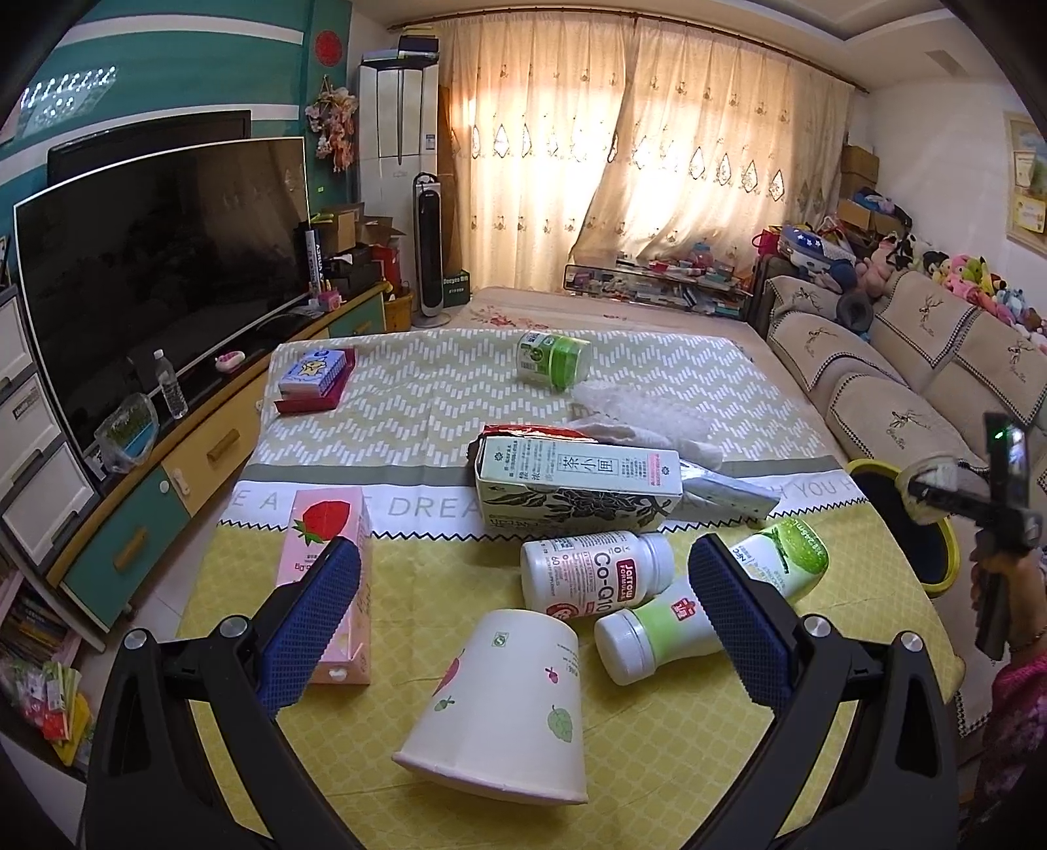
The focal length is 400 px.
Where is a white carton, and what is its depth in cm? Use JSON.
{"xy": [532, 482], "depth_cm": 21.7}
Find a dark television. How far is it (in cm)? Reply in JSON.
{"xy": [201, 276], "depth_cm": 109.2}
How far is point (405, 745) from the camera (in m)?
0.12
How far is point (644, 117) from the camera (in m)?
1.98
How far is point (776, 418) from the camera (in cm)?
39.7
